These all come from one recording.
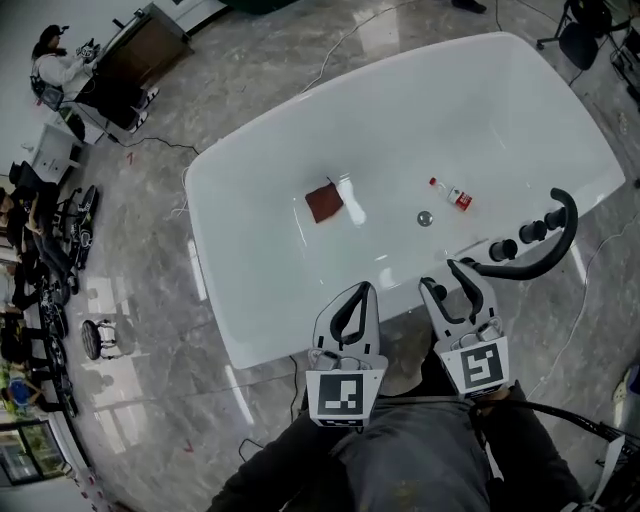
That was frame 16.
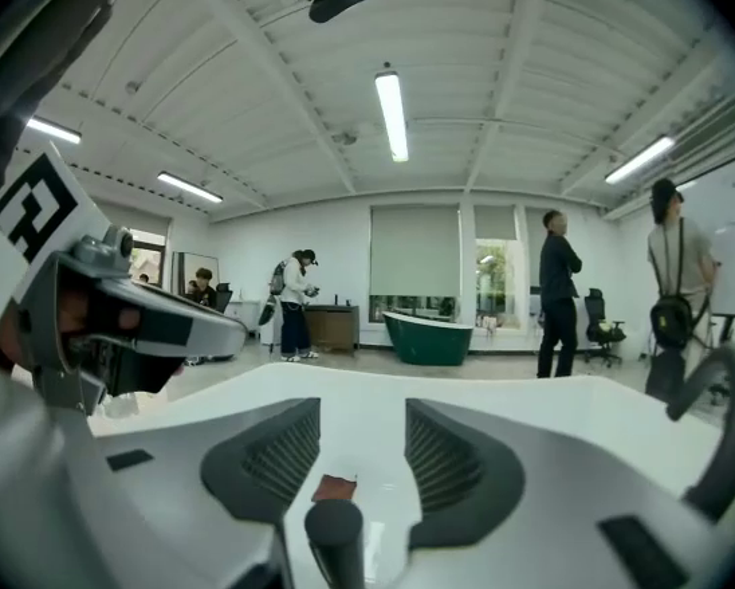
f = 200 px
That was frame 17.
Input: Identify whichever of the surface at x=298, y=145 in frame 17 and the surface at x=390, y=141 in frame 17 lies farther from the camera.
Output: the surface at x=298, y=145 in frame 17
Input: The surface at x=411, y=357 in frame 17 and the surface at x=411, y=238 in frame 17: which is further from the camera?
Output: the surface at x=411, y=238 in frame 17
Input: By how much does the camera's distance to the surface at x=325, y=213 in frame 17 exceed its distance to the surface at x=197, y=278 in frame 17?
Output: 1.18m
